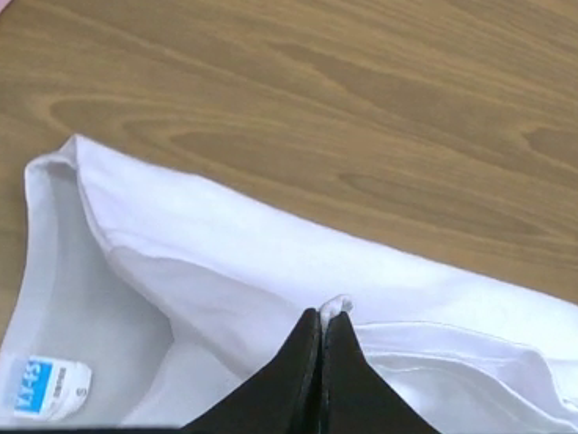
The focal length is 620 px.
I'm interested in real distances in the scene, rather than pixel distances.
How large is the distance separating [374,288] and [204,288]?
99 mm

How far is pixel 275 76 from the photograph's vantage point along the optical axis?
361 mm

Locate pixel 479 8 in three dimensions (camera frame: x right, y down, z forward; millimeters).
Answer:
(142, -154, 450)

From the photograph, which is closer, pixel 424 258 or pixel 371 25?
pixel 424 258

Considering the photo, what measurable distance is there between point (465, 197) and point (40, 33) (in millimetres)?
254

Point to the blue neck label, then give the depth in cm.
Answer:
[51,386], 26.4 cm

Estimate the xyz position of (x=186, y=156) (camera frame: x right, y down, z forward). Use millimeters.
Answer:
(-52, -31, 323)

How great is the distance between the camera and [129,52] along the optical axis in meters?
0.332

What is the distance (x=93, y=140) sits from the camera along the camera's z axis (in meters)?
0.307

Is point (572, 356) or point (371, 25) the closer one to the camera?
point (572, 356)

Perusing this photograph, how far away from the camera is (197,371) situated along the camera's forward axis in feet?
0.916

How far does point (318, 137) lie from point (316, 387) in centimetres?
26.7

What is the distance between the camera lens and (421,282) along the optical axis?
0.346 metres

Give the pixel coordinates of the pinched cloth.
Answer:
[335, 310]

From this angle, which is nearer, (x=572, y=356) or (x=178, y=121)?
(x=178, y=121)

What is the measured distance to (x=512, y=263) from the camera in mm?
380

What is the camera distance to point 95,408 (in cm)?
26.7

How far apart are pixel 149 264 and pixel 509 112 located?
0.279 m

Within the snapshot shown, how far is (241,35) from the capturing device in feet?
1.186
